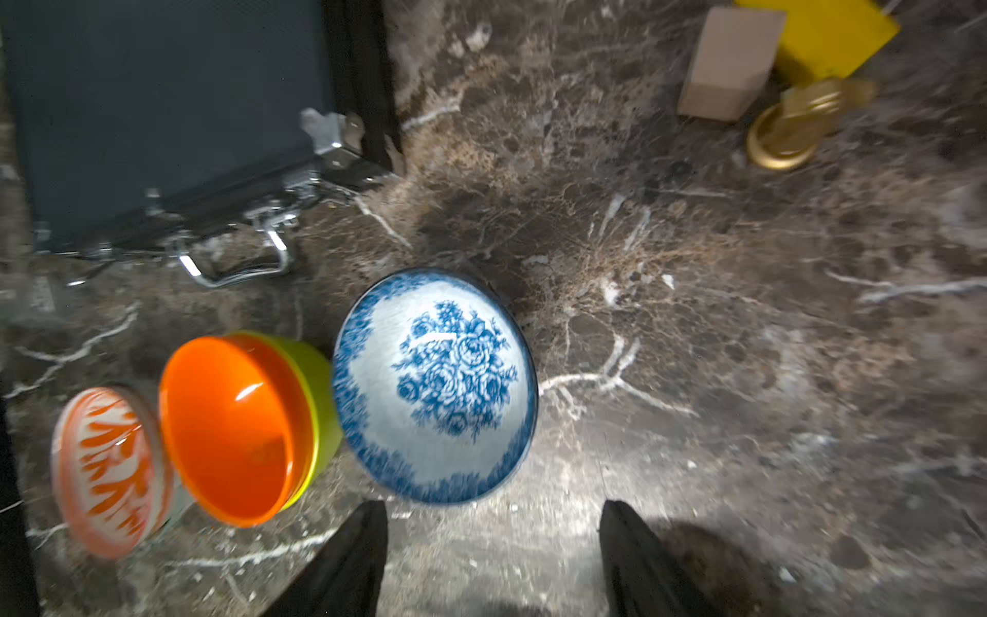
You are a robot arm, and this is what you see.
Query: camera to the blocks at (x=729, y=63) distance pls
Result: Around 5.9 in
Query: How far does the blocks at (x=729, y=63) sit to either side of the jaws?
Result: Right 4.0 in
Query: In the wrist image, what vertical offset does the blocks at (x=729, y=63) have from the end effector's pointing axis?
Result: Up 4.4 in
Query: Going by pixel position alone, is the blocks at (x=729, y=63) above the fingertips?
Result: Yes
